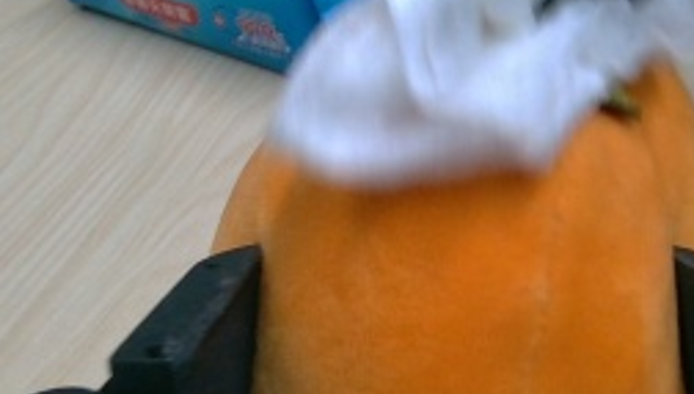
Prompt: distance camera the orange plush toy located at column 472, row 370
Use millimeters. Leave out the unit.
Response: 70

Prompt: distance camera pixel column 227, row 257
Use millimeters. Leave out the unit.
Response: 90

Prompt: distance camera pixel column 180, row 208
Use millimeters. Leave out the unit.
Response: 250

Prompt: distance camera pixel column 199, row 241
Use millimeters. Leave out the unit.
Response: 236

Prompt: distance camera pixel column 480, row 326
Use millimeters. Leave out the unit.
Response: 71

